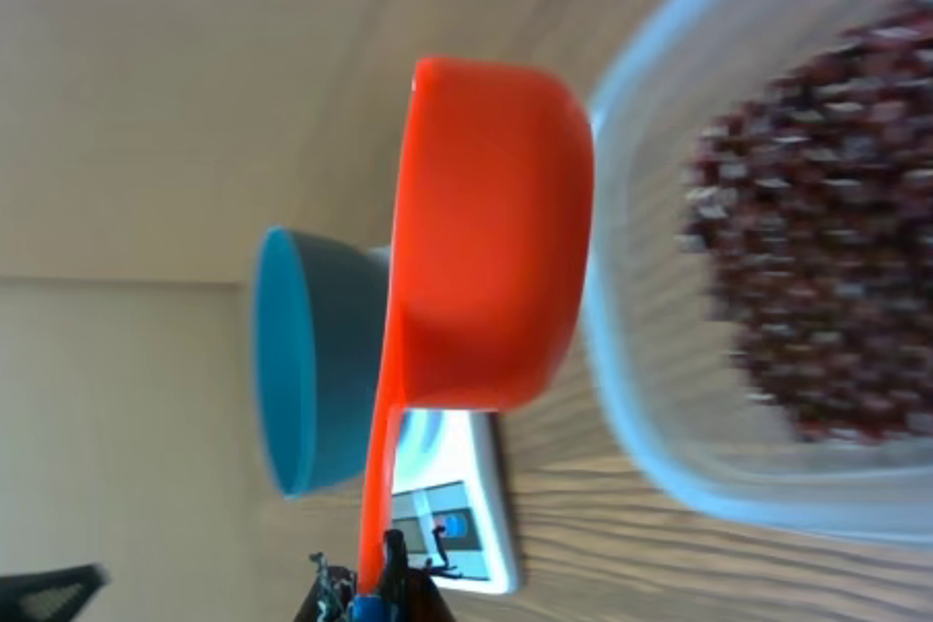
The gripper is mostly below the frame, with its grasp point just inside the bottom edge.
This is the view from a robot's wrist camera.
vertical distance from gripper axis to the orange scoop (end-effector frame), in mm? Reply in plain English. Should be 51 mm up.
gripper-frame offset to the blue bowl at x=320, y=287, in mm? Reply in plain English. The hand-frame displacement from the fingertips to the blue bowl at x=320, y=287 is 40 mm to the left, 39 mm down and 260 mm forward.
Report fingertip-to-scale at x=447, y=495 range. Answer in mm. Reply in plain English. 296 mm from the fingertips.
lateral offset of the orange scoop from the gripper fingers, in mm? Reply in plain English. I'd say 15 mm to the right.
